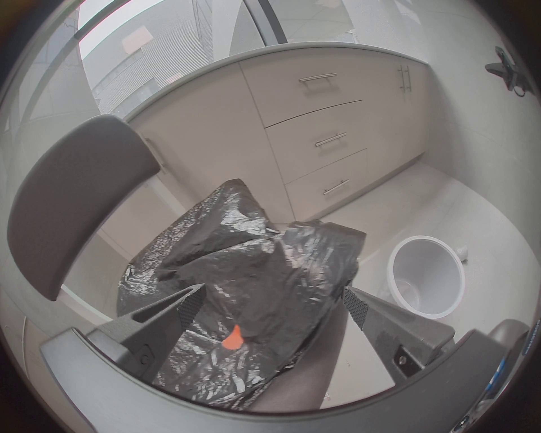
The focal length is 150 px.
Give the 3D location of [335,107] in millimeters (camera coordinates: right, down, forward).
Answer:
(240, -404, 431)

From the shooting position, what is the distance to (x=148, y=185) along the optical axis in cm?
28.5

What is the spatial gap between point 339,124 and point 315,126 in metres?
0.115

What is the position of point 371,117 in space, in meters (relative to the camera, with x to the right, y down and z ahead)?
(0.448, -0.440, 0.486)

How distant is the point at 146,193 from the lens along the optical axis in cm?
40.0

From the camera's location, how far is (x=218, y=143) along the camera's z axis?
15.89 inches

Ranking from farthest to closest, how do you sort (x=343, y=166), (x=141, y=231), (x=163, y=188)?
(x=343, y=166), (x=141, y=231), (x=163, y=188)

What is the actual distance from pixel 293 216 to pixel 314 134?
1.173ft

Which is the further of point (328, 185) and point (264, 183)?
point (328, 185)

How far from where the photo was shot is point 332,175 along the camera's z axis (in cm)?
60.1

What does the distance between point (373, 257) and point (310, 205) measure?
0.370 m

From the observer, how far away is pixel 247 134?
1.365 feet

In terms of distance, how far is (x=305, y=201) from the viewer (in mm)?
640

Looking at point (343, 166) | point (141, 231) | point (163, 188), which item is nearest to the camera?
point (163, 188)

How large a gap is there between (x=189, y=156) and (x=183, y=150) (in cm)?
2.6

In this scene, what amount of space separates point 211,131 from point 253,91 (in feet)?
0.567

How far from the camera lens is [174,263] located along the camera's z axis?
0.223 meters

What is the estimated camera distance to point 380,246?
1.849 ft

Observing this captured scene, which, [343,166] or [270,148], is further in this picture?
[343,166]

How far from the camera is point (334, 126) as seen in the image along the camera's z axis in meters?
0.474

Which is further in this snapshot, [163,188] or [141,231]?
[141,231]

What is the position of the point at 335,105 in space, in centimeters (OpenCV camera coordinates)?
(24.1, -41.0, 42.9)

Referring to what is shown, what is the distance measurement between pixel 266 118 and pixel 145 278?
0.525 metres
